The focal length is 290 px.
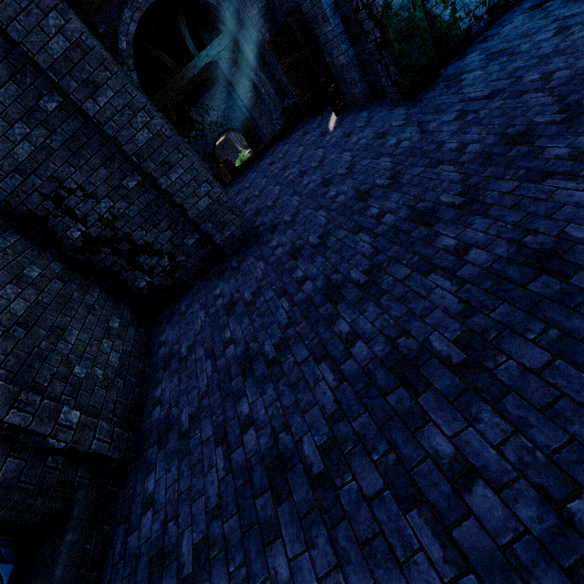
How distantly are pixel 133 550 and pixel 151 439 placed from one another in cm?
126

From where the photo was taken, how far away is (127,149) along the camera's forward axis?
5160 millimetres

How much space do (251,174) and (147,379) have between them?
8011 millimetres

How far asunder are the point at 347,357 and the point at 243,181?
9.36 metres

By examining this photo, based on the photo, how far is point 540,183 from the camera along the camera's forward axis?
3.03 meters

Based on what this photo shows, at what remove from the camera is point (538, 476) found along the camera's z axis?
172 cm

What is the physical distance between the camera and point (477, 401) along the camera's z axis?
84.0 inches

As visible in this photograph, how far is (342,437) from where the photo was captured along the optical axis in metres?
2.54

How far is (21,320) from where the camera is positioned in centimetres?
414

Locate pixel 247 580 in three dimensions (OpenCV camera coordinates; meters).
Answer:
(-0.34, 2.23, 2.26)

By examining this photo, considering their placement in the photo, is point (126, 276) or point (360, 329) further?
point (126, 276)

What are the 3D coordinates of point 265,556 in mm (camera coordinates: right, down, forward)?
(-204, 2076, 2295)

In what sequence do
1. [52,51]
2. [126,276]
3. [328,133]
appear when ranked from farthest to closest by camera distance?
[328,133] > [126,276] > [52,51]

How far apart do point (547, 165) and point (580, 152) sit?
0.89ft

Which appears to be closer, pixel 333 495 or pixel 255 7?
pixel 333 495

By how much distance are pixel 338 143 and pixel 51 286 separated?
22.5ft

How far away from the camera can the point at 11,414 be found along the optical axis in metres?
3.17

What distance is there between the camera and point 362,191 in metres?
5.11

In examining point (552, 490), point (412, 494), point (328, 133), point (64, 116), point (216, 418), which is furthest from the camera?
point (328, 133)

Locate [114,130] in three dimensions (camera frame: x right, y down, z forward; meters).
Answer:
(-3.03, -2.75, 4.99)

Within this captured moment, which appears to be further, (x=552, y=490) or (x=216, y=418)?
(x=216, y=418)

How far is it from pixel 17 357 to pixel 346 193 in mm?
5486

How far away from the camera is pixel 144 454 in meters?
3.96
